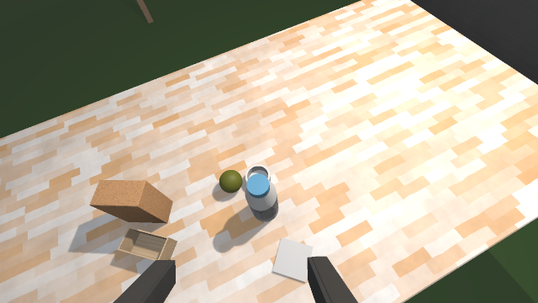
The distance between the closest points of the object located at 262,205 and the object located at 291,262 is 1.3 in.
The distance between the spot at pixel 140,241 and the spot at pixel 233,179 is 7.2 in.
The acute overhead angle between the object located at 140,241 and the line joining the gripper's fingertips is 15 degrees.
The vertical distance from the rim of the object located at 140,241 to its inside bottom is 1.2 in.
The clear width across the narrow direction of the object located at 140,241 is 1.2 in.
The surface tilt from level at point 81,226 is 0 degrees.
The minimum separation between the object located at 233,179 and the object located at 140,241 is 4.2 in.
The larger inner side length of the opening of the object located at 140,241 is 2.6 in.
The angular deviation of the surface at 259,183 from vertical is 90 degrees.
